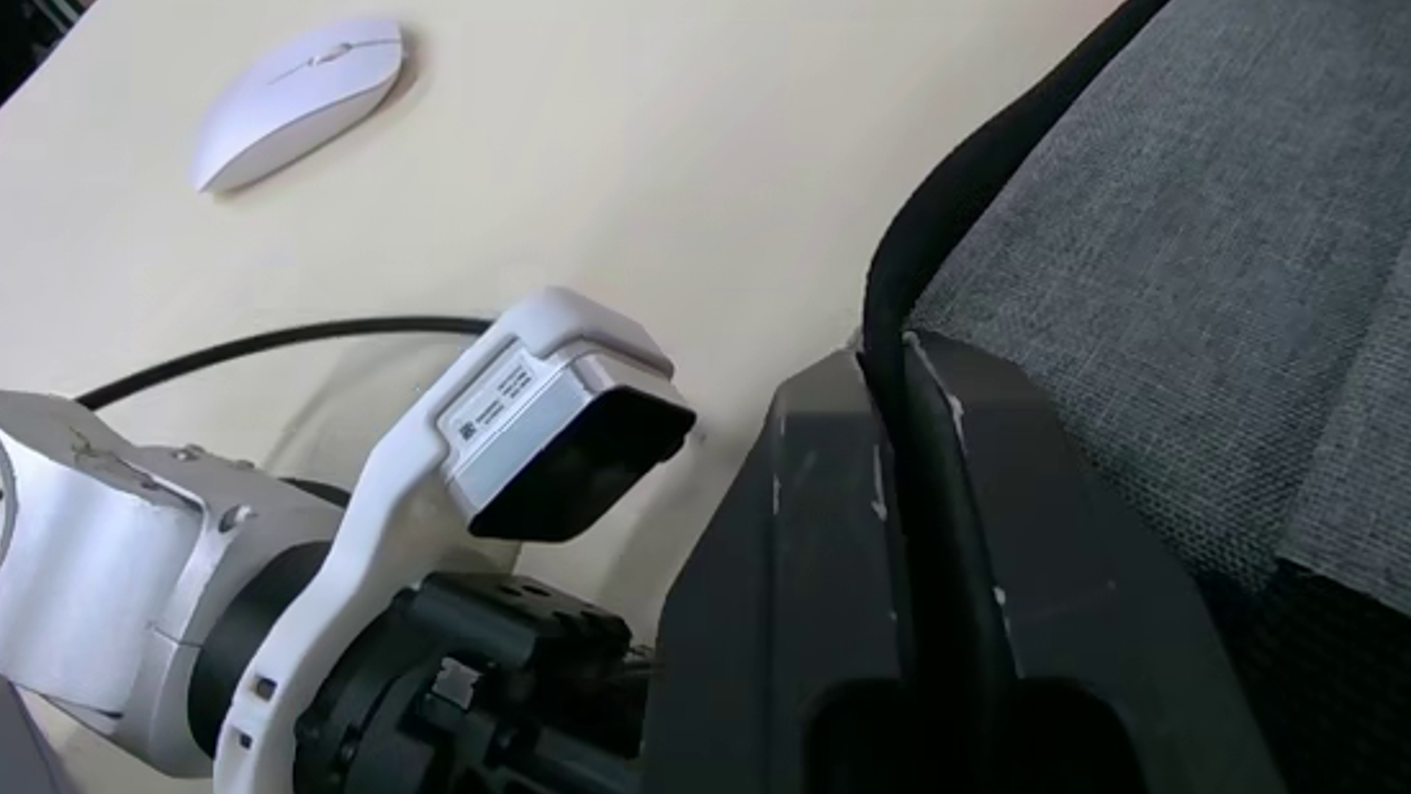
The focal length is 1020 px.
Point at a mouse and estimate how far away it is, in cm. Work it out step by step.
Location: (330, 78)
Edge pixels: (195, 156), (403, 38)
Size in pixels = sqrt((403 - 195)^2 + (156 - 38)^2) = 239 px
Physical size: about 10.3 cm
Depth = focal length * physical size / size in pixels = 1020 * 10.3 / 239 = 44.0 cm
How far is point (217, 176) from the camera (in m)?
0.41
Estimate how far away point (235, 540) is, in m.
0.20
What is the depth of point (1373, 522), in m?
0.08
